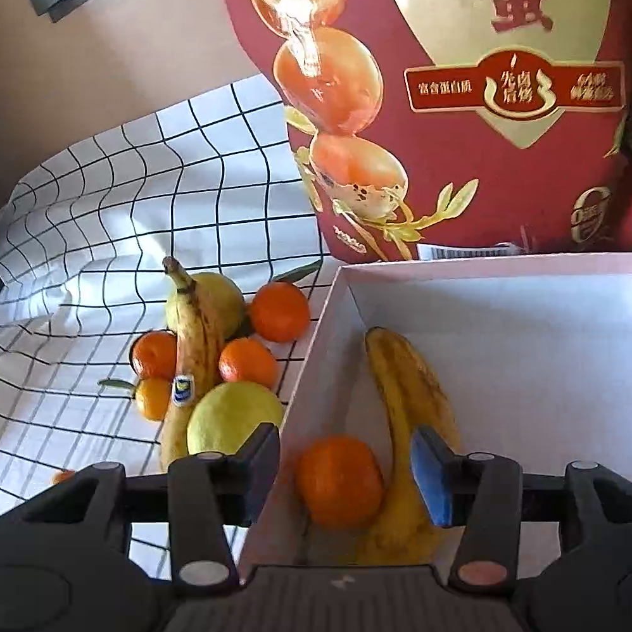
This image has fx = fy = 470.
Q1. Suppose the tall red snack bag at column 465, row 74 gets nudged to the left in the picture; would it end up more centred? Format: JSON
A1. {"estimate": "yes"}

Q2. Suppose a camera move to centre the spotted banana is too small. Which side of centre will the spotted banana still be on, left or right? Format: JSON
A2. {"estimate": "left"}

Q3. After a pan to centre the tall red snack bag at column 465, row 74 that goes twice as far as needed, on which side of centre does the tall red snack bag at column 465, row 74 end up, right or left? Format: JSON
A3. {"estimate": "left"}

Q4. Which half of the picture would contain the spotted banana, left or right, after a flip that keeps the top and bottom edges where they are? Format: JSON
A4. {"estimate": "right"}

